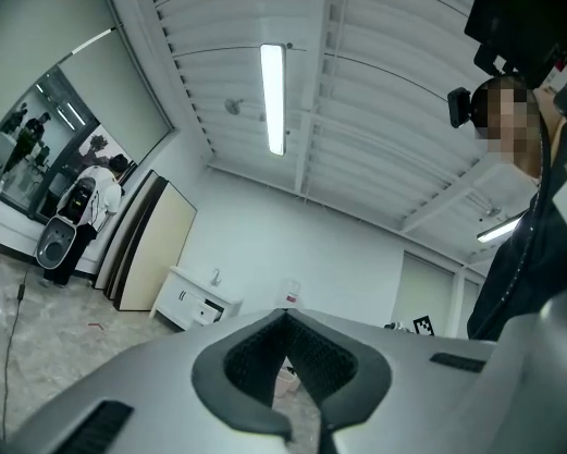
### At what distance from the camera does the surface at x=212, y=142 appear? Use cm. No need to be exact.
282cm

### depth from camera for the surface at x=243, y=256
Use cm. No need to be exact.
262cm

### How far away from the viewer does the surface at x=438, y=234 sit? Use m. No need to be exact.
2.34m

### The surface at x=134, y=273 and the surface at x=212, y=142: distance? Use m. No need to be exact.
2.58m

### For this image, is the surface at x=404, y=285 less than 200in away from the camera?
yep

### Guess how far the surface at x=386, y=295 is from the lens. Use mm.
2347mm

